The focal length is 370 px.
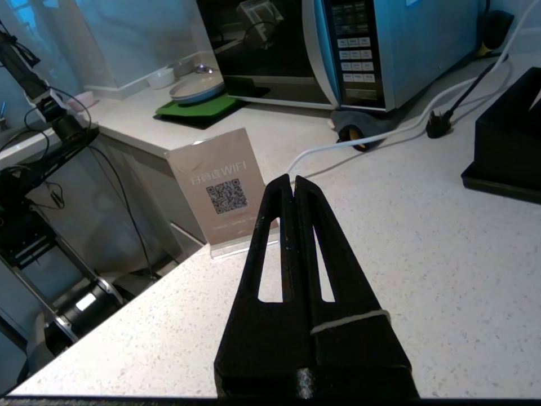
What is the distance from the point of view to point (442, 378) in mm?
299

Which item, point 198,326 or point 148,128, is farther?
point 148,128

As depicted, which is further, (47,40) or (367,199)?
(47,40)

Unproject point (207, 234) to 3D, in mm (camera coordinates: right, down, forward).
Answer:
(-87, 44, 500)

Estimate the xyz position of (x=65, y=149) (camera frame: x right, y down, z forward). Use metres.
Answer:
(-0.679, -0.177, 1.192)

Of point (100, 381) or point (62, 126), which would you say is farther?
point (62, 126)

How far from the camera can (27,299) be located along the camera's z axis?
4.901 ft

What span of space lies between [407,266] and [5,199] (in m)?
1.11

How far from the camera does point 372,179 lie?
0.55 meters

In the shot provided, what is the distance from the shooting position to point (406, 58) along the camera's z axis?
0.62 meters

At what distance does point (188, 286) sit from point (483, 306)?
0.33 meters

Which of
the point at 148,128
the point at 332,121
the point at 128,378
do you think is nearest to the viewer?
the point at 128,378

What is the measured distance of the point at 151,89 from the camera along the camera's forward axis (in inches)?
57.11

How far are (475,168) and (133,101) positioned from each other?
123.6 centimetres

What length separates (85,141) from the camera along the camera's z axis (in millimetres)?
1247

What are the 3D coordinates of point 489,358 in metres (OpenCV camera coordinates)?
(0.180, 0.129, 0.302)

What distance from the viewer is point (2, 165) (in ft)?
3.63

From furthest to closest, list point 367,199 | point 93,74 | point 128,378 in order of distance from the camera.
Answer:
point 93,74
point 367,199
point 128,378

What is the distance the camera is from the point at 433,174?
51.5 cm

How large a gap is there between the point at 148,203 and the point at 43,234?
0.39m

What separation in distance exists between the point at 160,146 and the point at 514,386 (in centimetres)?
83.3

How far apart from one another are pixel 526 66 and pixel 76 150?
126.0 cm

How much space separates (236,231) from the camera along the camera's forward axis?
0.50m
